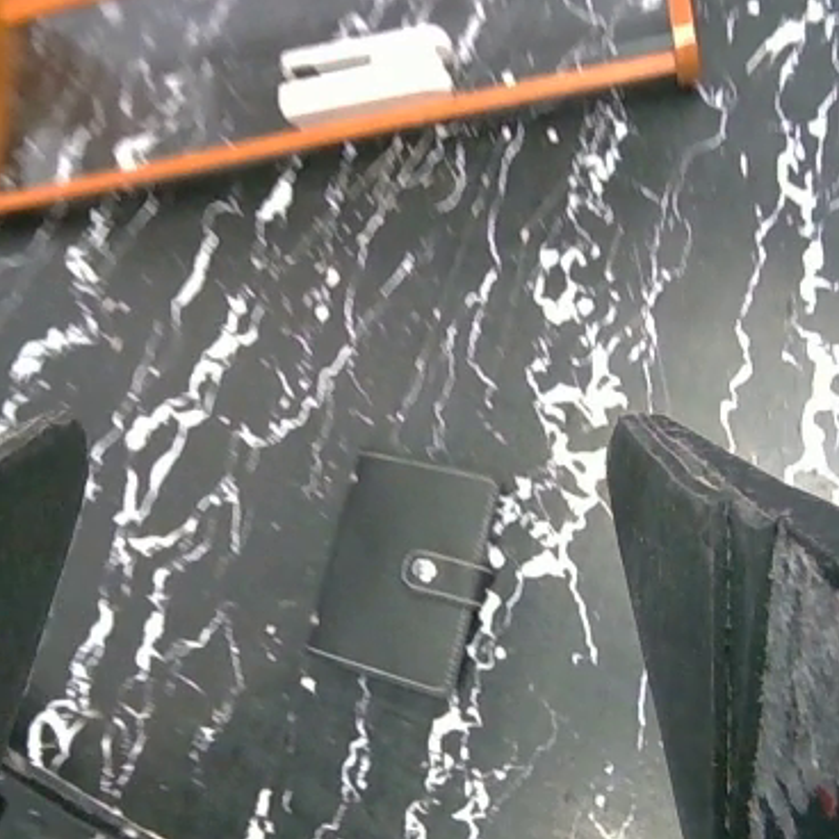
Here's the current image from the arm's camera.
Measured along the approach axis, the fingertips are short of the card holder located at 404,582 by 9.6 cm.
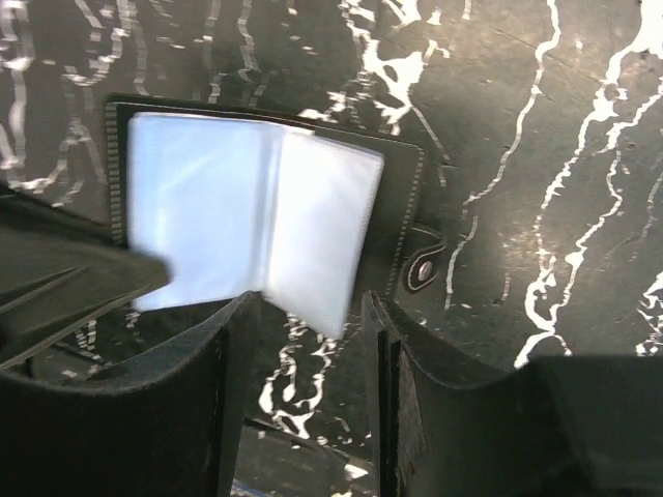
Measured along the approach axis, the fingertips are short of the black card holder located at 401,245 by 5.1 cm.
